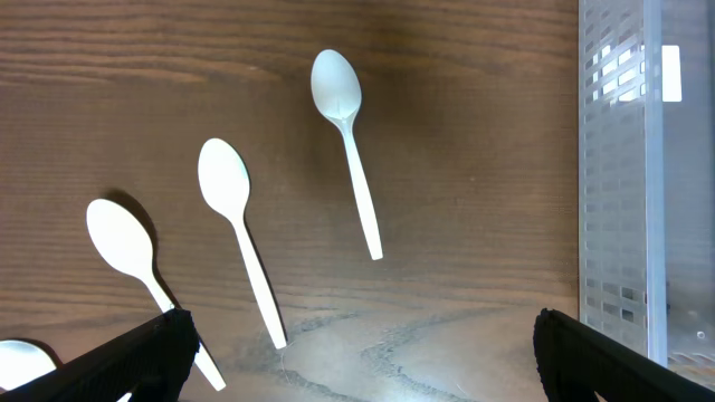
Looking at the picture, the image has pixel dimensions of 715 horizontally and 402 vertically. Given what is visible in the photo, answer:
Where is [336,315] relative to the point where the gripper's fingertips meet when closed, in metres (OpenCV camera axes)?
(-0.017, 0.052, 0.180)

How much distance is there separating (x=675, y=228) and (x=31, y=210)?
49.8cm

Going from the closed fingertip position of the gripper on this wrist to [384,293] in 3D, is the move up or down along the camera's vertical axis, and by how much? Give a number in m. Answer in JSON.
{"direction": "down", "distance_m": 0.035}

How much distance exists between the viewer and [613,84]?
0.234 m

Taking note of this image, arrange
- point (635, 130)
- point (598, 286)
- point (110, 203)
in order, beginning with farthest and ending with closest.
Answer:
point (110, 203), point (598, 286), point (635, 130)

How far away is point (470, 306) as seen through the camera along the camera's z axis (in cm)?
27.4

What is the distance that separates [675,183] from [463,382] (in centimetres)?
22.2

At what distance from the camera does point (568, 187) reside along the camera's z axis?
0.278 meters

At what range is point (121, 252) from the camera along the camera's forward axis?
10.68 inches

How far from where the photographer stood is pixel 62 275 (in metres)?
0.279

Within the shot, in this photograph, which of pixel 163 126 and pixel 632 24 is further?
pixel 163 126

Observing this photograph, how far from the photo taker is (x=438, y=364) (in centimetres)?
27.2

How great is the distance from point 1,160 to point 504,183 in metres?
0.396

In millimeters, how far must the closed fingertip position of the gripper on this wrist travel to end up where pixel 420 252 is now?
187

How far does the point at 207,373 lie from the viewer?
0.273m

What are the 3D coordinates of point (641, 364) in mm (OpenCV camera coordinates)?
(50, 29, 64)

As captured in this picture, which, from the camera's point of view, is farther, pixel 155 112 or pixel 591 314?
pixel 155 112

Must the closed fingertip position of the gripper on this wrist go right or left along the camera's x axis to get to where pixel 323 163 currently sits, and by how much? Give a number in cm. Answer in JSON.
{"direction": "left", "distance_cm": 2.8}

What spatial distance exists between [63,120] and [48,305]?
146 millimetres

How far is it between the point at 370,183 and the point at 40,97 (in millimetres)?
273

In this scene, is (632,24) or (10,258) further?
(10,258)

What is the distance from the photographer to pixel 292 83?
286 mm

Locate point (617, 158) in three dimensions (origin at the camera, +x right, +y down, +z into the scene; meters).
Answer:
(0.162, -0.028, 0.226)

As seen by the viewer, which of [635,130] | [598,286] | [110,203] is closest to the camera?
[635,130]

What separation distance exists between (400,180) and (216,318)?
17.6cm

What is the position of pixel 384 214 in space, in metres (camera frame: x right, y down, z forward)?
(0.019, 0.010, 0.279)

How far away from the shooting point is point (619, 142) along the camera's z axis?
22.4cm
